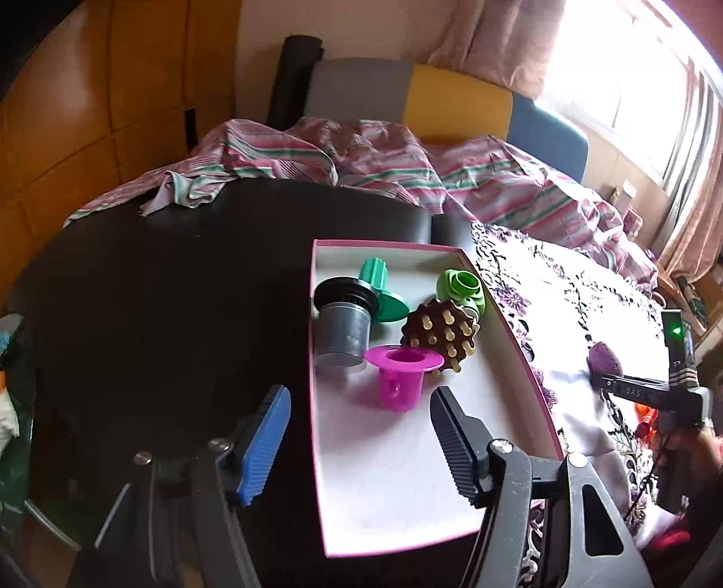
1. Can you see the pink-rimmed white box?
yep
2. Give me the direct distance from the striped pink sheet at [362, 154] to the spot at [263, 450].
72.3 centimeters
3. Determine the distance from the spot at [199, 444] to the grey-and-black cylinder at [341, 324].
14.9 centimeters
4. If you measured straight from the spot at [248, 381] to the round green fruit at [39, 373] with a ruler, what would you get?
I don't see any round green fruit in this image.
